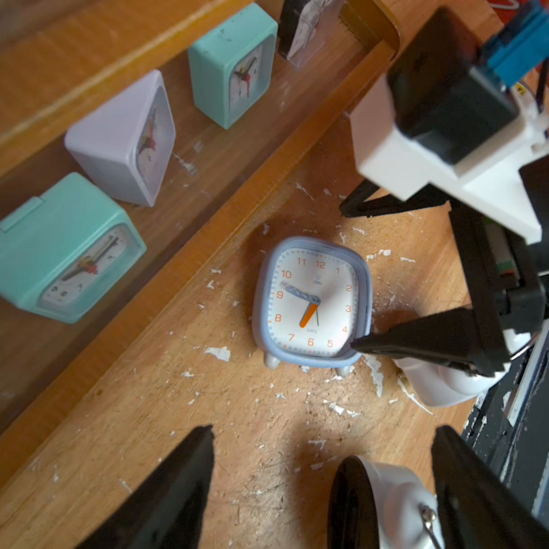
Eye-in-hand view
- What's the fingertip-to-target distance if the target is the light-blue square alarm clock located at column 59, row 250, in centimetres? A rough figure will do. Digits only.
= 14
